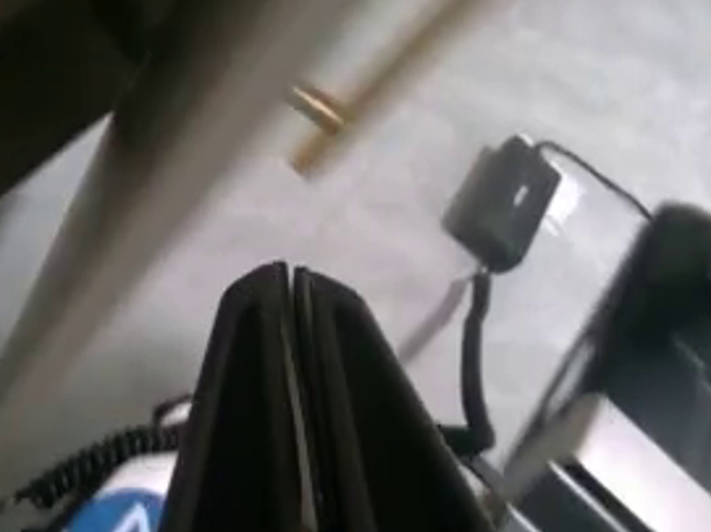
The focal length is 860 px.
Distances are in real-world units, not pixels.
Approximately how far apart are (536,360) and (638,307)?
2.098 feet

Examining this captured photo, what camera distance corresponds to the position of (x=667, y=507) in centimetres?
46.0

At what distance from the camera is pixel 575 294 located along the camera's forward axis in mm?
1280

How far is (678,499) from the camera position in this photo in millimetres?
466

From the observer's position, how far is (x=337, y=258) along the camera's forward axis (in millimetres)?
1050

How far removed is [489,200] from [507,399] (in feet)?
0.883

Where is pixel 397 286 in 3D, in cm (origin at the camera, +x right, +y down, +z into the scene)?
(4.7, 2.9, 109.0)

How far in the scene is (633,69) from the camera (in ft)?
5.521

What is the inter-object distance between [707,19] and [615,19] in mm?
386

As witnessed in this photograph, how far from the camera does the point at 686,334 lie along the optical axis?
0.534 meters

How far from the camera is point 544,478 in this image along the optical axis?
1.482ft

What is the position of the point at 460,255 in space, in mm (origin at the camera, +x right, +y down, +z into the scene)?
(133, -10, 1172)

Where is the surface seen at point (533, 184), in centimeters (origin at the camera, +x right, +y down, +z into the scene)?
(23.9, -10.8, 124.3)

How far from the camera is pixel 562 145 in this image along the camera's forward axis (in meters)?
1.413

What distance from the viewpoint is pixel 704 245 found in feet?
1.907
